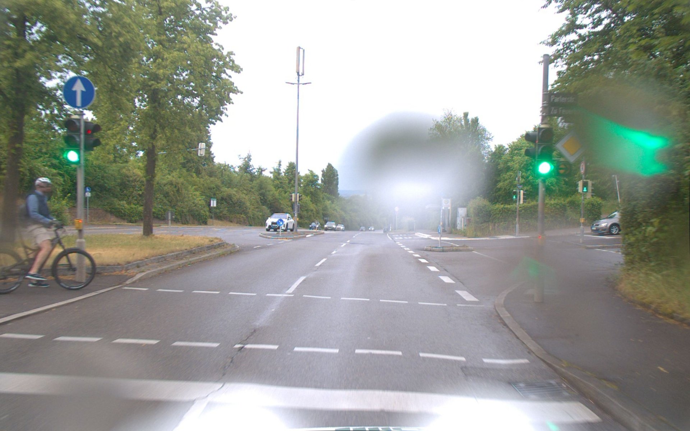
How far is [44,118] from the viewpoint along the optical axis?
46.6ft

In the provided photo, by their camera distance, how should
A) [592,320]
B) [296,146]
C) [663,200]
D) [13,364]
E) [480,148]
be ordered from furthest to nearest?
[480,148] → [296,146] → [663,200] → [592,320] → [13,364]

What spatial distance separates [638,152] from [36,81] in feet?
42.2

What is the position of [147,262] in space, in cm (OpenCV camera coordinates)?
(-491, 116, 1401)

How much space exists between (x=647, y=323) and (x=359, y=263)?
37.3ft

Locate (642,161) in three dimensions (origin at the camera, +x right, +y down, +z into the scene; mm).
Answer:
(5826, -955, 11599)

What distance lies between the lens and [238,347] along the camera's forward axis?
6.84 meters

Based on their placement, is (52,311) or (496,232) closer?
(52,311)

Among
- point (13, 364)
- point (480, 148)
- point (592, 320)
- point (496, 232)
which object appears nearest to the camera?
point (13, 364)

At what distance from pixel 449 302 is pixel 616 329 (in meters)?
3.64

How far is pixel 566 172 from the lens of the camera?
4686 centimetres

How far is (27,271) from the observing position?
31.6ft

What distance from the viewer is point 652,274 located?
30.7 feet

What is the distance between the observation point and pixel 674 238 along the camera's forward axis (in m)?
9.56

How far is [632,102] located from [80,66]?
12.7m

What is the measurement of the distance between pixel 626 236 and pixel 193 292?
880 centimetres

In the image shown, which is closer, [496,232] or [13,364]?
[13,364]

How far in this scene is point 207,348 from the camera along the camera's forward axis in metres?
6.87

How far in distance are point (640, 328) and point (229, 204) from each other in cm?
6959

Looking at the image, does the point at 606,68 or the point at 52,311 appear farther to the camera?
the point at 606,68

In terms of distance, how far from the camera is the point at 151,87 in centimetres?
1798

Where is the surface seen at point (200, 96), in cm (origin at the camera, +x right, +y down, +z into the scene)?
(-495, -365, 1915)

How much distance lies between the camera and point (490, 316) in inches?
378
